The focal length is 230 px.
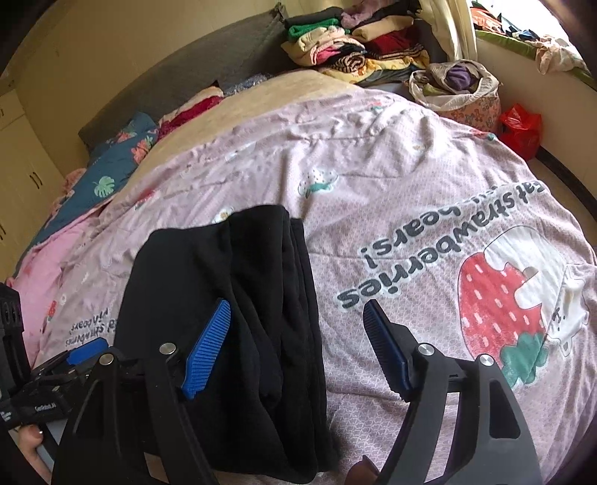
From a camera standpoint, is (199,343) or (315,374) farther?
(315,374)

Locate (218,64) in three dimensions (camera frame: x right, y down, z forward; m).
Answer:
(-0.623, -1.432, 1.325)

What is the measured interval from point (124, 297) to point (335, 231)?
0.754 ft

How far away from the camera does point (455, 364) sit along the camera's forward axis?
0.201ft

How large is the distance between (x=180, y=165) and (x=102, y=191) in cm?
62.1

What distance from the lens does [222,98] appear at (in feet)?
4.317

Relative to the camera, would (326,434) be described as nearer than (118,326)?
Yes

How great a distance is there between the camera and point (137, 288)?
0.187 meters

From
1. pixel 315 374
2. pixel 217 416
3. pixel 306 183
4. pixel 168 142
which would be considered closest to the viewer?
pixel 217 416

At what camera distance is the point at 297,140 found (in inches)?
15.58

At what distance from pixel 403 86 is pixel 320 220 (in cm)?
146.1

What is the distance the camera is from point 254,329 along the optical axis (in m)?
0.126

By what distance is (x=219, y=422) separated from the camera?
9.8 centimetres

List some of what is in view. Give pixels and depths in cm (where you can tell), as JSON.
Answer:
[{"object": "red bag", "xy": [522, 123]}, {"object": "cloth basket", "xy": [459, 90], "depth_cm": 77.8}, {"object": "blue floral pillow", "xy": [108, 175], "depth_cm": 77.0}, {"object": "garment", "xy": [231, 299]}]

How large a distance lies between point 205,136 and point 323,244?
0.757 metres

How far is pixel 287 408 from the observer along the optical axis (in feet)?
0.347

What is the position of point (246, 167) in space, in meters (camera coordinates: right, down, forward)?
(-0.090, -0.139, 0.390)

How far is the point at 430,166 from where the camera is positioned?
23.2 cm
